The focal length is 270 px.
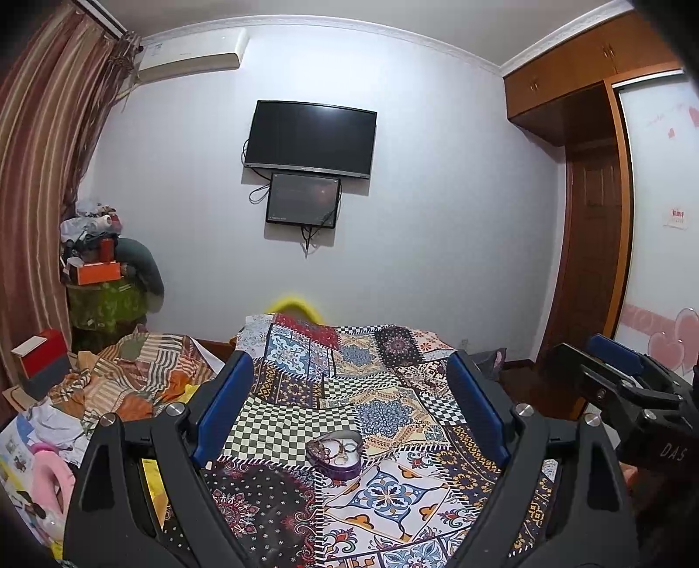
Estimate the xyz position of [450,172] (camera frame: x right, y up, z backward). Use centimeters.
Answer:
(64.7, 71.2, -156.6)

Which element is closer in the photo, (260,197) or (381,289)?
(260,197)

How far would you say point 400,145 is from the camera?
1.491 metres

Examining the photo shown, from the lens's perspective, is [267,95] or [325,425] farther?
[267,95]

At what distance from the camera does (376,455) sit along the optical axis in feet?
1.319

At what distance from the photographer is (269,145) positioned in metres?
1.325

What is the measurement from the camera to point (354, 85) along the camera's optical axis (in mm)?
1372

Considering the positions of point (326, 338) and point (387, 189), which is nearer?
point (326, 338)

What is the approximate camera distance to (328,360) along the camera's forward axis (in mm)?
797

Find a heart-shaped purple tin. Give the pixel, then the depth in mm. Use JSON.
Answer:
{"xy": [334, 455], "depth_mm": 377}

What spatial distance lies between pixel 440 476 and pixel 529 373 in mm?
2119

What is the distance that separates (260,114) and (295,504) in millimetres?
1688

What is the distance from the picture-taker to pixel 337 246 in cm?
155.9

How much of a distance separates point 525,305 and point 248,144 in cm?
229.1

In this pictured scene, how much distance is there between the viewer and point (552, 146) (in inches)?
64.68

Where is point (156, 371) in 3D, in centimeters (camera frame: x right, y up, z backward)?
(-72.5, -33.3, -76.7)

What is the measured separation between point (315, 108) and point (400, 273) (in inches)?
44.55

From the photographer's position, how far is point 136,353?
0.804m

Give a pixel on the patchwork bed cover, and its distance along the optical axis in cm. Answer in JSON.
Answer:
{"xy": [393, 420], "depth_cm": 50.3}
